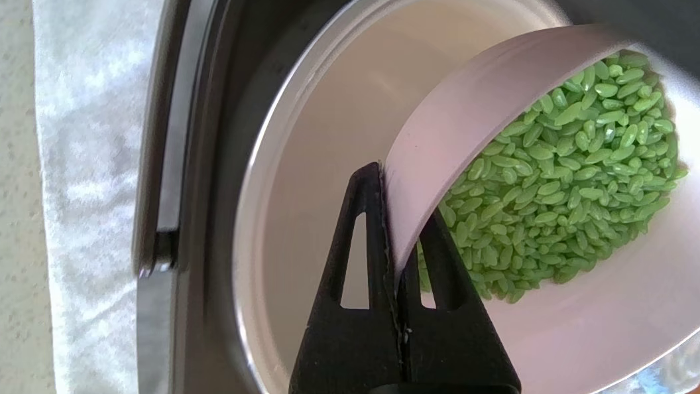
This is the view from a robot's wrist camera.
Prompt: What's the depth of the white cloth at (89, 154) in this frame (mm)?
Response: I'd estimate 277 millimeters.

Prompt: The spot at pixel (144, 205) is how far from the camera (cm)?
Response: 16.1 centimeters or so.

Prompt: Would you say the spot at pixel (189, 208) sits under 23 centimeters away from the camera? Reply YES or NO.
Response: YES

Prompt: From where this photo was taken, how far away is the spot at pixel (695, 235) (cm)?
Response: I'd estimate 14.2 centimeters.

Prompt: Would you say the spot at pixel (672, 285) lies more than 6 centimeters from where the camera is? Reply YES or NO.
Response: YES

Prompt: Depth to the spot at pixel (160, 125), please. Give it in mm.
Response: 156 millimeters from the camera.

